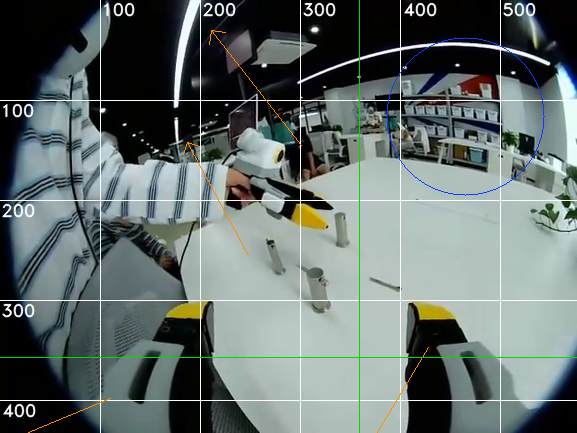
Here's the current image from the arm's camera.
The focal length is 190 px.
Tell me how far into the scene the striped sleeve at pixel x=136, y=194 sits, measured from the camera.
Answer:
0.23 meters
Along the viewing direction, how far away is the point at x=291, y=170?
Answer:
2.54 meters
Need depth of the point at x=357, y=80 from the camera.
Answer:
4.45 meters
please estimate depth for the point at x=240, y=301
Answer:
0.27 meters
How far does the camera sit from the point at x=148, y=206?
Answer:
0.24 meters
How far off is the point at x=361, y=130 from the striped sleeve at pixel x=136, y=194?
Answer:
5.15 meters
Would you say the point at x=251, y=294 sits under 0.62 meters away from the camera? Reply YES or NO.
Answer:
YES
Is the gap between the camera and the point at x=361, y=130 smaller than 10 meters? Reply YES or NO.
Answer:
YES
